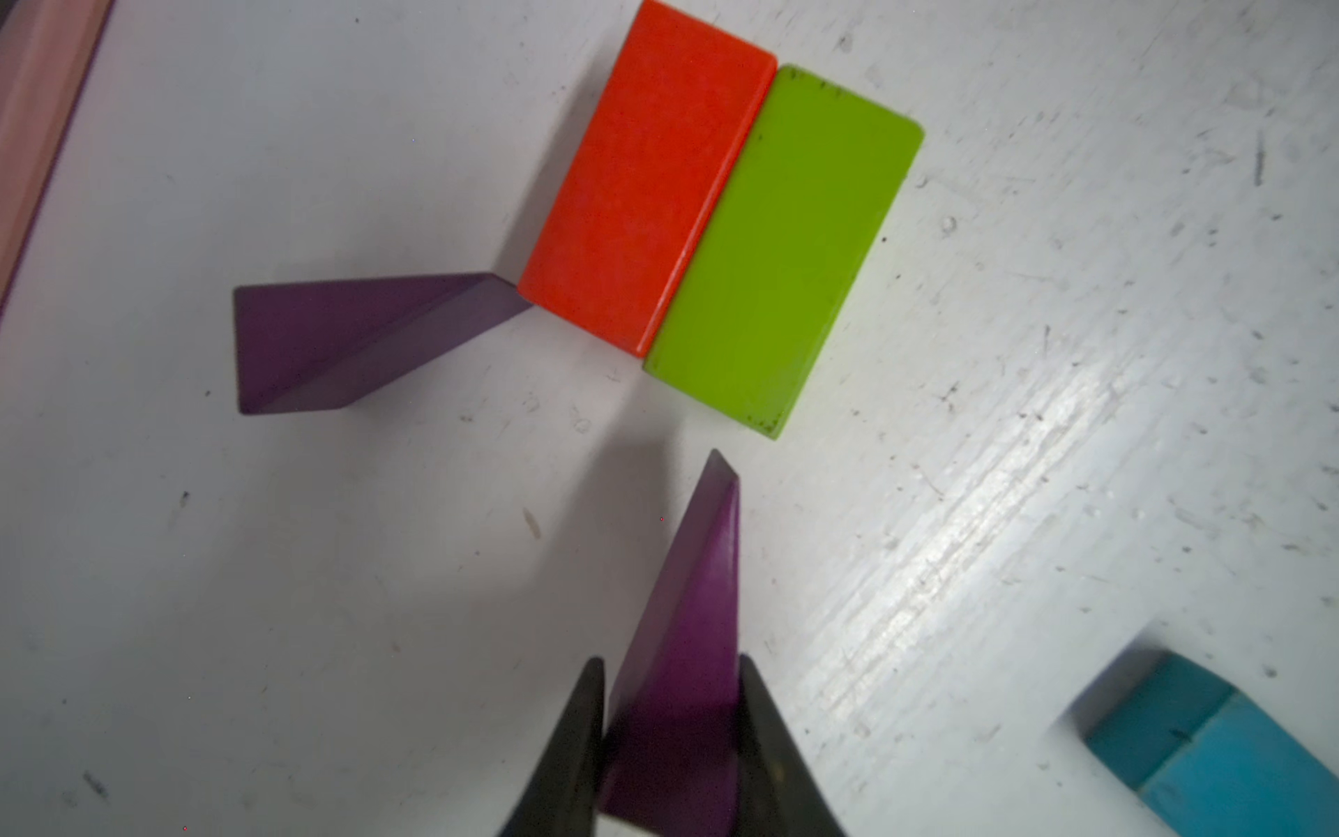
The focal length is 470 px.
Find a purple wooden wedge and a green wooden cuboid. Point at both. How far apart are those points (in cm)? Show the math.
Purple wooden wedge: pixel (328, 338), depth ≈ 9.9 cm
Green wooden cuboid: pixel (830, 149), depth ≈ 8.7 cm
Gap across the image ≈ 10.6 cm
Depth gap = 9.9 − 8.7 = 1.2 cm
Straight-line distance = √(gap across the image² + depth gap²) = √(10.6² + 1.2²) = 10.7 cm
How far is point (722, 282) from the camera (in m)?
0.090
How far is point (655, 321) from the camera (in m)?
0.092
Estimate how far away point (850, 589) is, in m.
0.117
